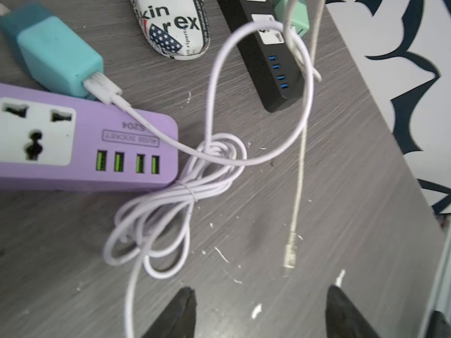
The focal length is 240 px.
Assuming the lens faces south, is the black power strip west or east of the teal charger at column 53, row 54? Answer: West
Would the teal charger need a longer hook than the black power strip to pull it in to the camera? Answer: No
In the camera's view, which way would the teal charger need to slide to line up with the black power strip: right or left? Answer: Right
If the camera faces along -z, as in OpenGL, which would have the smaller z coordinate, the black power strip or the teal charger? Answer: The black power strip
